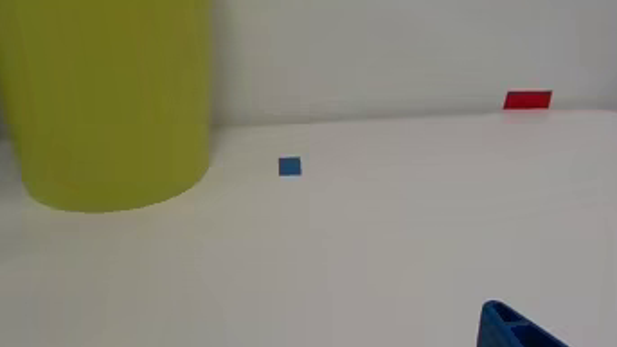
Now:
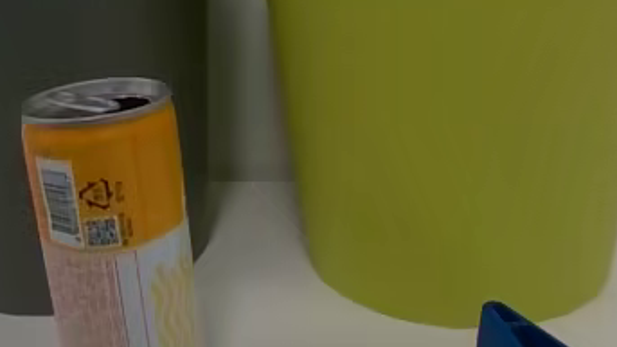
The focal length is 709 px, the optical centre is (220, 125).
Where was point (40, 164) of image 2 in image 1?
out of view
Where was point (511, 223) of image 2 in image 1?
[124, 149]
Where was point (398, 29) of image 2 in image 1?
[43, 40]
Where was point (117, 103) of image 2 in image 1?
out of view
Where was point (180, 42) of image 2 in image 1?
out of view
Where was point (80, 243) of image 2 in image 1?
out of view
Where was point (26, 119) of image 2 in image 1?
out of view
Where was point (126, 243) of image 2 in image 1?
out of view
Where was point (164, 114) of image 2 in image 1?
out of view
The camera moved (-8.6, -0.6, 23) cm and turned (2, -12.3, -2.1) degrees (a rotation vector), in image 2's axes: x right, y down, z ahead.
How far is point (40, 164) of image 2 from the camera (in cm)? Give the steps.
Match in image 1: out of view, so can't triangulate
Estimated depth: about 22.8 cm
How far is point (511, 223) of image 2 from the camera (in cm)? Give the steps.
Match in image 1: (124, 149)
Lens distortion: small
Corrected for the turn = (124, 149) rotated by (-2, 12.3, 2.1) degrees = (276, 173)
Shift in x = 276 - 511 = -235 px
Pixels from centre = 276 - 220 = 56 px
Depth = (focal length * move right - pixels from centre * move ahead) / shift = (709 * (-8.6) - 56 * 23) / (-235) = (-6097.4 - 1288) / (-235) = -7385.4 / (-235) = 31.4 cm
